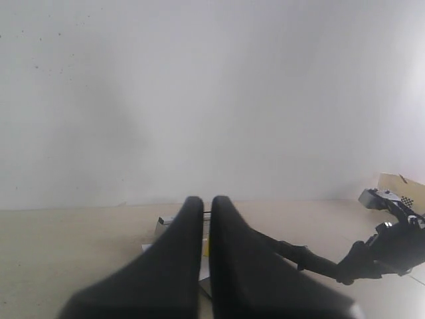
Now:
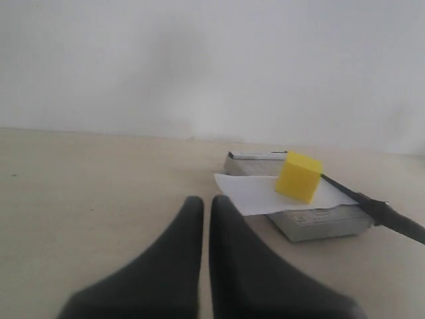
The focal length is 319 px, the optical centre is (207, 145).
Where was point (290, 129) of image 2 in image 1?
[219, 185]
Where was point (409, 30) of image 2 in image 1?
[311, 92]
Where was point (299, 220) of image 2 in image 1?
hidden
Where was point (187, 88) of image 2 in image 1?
[114, 156]
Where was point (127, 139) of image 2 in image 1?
[49, 214]
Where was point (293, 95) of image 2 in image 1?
[218, 154]
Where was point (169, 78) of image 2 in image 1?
[94, 147]
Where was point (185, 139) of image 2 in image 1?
[115, 206]
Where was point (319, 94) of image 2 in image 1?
[242, 151]
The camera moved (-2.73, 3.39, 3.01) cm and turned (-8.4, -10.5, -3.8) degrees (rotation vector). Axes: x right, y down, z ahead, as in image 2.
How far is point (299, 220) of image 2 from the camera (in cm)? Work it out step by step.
In image 1: hidden, so can't triangulate
Depth ≈ 49.7 cm
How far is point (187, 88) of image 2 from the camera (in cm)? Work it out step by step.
In image 1: (114, 156)
Lens distortion: small
With the camera's turn undone = (114, 156) rotated by (8.4, 10.5, 3.8) degrees = (176, 105)
Parallax in y = 105 - 88 = 17 px
Pixels from centre = 105 - 145 = -40 px
Depth = (focal length * move down - pixels from centre * move ahead) / parallax = (319 * 3.39 - (-40) * 3.01) / 17 = (1081.41 - (-120.4)) / 17 = 1201.81 / 17 = 70.7 cm
